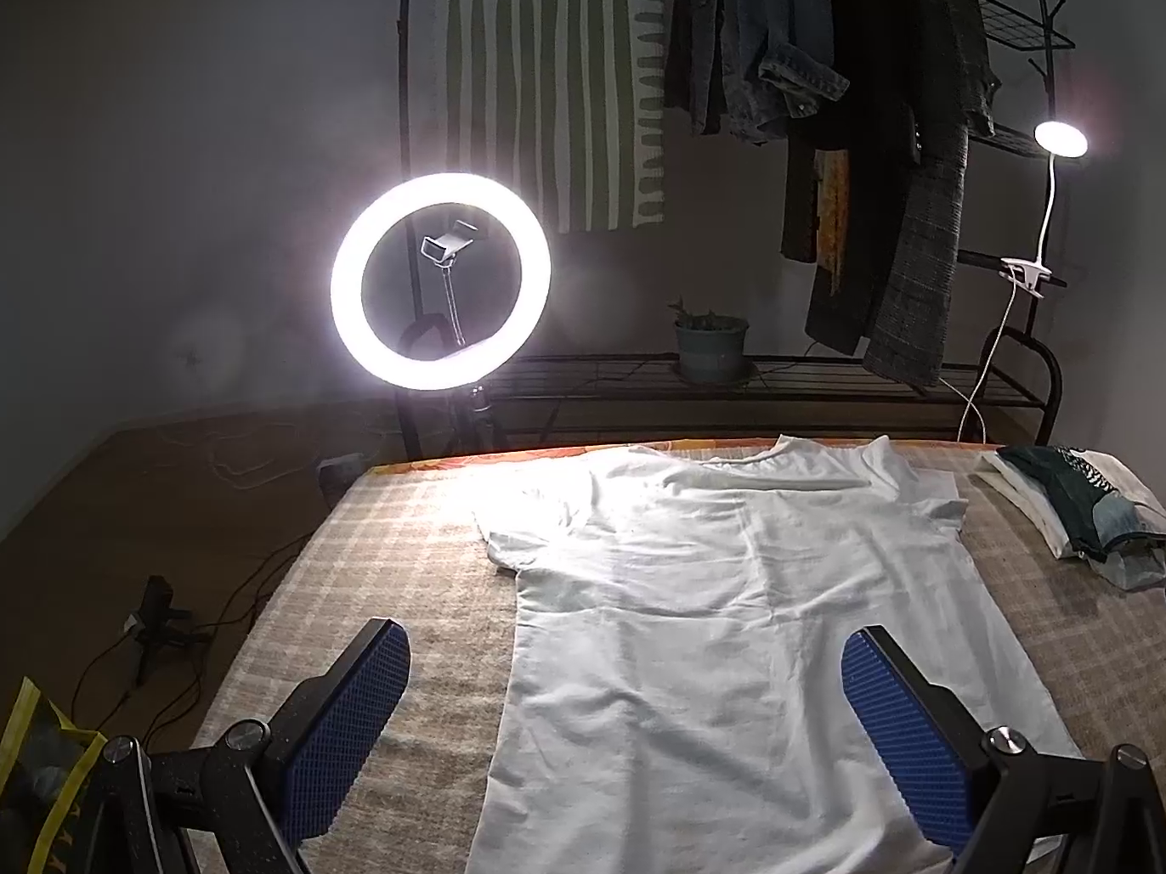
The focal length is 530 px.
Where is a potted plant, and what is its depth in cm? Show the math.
Location: (710, 341)
Endpoints: (706, 383), (709, 312)
Span in pixels = √((709 - 706)² + (383 - 312)²) = 71 px
True span ≈ 13.8 cm
Depth = focal length × true span / span in pixels = 530 × 13.8 / 71 = 103.0 cm
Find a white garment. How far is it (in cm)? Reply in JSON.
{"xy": [687, 782], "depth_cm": 26.6}
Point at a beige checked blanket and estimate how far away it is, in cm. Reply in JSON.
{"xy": [408, 529], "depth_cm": 49.4}
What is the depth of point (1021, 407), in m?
1.005
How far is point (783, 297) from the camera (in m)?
1.395
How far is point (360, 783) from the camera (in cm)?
26.3
